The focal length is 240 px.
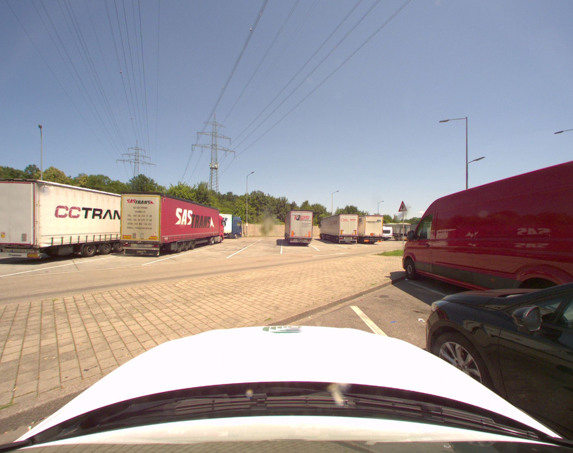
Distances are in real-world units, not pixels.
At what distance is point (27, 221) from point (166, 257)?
657 cm

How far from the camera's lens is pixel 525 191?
13.7 feet

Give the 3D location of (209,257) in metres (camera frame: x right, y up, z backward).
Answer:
(-5.11, -1.99, -15.71)

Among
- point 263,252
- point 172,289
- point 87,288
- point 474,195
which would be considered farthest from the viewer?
point 263,252

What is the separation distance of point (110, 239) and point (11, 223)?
5.12 meters

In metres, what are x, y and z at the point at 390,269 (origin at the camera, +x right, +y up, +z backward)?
(4.08, -1.67, -9.66)

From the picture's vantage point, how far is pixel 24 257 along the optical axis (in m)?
11.3

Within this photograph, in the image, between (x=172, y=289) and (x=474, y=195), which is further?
(x=172, y=289)

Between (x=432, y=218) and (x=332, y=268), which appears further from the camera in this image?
(x=332, y=268)

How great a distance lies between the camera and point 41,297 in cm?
550

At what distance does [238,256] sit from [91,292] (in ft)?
36.2

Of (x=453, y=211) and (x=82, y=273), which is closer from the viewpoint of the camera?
(x=453, y=211)

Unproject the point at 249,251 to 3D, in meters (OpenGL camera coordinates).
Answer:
(-3.18, -2.07, -20.35)

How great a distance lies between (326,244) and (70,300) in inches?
1141

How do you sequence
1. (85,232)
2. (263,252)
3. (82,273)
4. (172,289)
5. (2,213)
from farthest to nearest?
(263,252) > (85,232) > (2,213) > (82,273) > (172,289)

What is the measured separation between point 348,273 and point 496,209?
15.6ft

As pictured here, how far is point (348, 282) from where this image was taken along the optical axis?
708cm

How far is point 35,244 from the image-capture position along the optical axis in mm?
11058

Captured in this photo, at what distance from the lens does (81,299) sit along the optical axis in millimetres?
4964

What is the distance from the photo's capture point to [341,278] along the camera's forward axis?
24.9 feet

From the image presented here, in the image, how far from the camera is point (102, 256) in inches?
576

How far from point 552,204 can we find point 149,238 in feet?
55.1

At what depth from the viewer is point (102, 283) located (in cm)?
722
